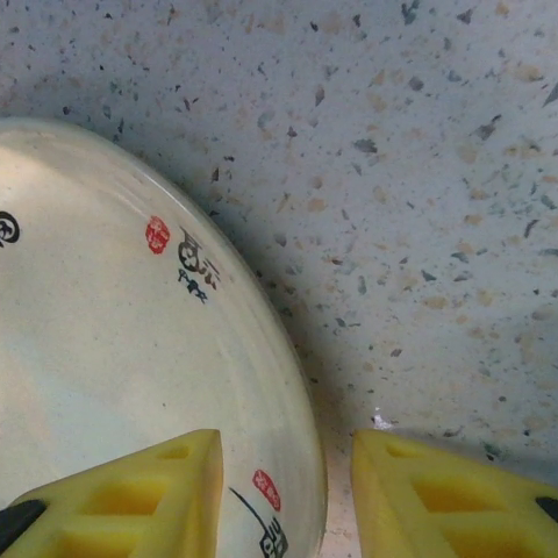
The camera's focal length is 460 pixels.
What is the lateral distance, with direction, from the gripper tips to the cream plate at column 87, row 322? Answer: left 59 millimeters
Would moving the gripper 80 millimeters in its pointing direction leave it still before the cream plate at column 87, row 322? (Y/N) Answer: N
